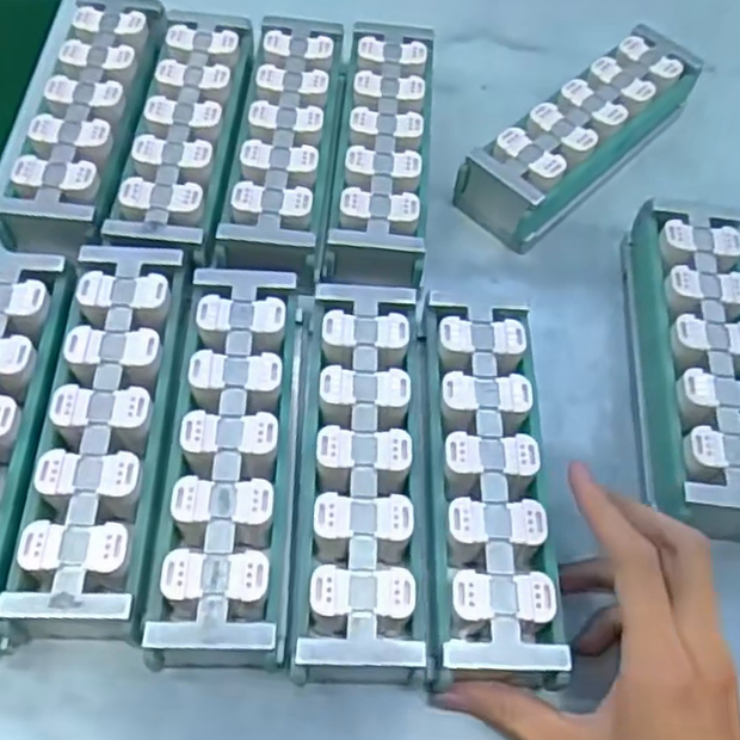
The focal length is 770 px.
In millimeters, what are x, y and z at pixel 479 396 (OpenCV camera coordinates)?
(54, 13, 381)

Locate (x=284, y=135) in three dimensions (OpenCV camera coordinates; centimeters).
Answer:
(-5.1, -13.9, 45.9)

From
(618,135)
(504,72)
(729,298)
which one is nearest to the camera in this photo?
(729,298)

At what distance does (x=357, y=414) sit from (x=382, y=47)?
0.890 feet

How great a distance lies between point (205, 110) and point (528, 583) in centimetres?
32.5

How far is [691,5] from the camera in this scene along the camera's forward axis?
0.650 metres

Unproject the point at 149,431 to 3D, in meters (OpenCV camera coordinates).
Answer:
(-0.104, 0.029, 0.365)

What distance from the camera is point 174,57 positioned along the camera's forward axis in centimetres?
48.9

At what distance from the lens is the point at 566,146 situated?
1.551ft

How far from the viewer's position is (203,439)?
355 mm

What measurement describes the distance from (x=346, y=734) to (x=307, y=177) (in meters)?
0.292

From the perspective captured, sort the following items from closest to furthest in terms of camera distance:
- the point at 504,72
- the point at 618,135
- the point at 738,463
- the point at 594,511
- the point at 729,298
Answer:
1. the point at 594,511
2. the point at 738,463
3. the point at 729,298
4. the point at 618,135
5. the point at 504,72

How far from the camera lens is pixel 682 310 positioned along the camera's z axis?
16.44 inches

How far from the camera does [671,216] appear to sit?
1.480 ft

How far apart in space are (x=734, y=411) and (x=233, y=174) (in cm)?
30.2

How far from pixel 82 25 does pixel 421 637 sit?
42.4cm

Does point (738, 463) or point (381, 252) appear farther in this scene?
point (381, 252)

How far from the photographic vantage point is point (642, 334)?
0.439m

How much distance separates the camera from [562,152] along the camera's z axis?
47.2cm

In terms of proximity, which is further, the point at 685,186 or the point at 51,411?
the point at 685,186

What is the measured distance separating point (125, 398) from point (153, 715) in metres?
0.141

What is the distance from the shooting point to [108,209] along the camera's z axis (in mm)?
428
